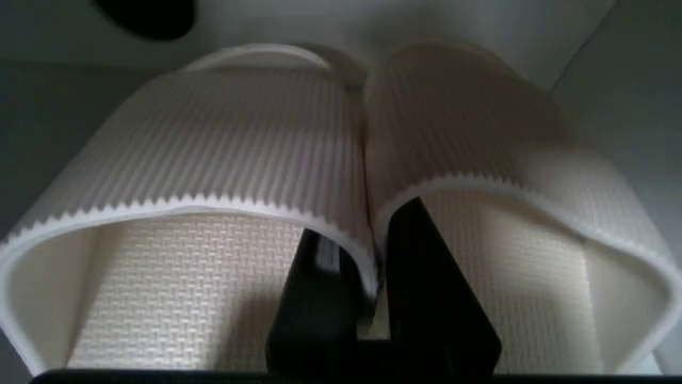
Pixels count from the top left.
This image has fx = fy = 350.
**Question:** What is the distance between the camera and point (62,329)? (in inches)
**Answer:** 4.0 in

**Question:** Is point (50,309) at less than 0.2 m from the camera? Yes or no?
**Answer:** yes

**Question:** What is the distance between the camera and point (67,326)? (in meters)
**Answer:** 0.104 m

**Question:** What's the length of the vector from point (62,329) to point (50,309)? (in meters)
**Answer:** 0.007 m

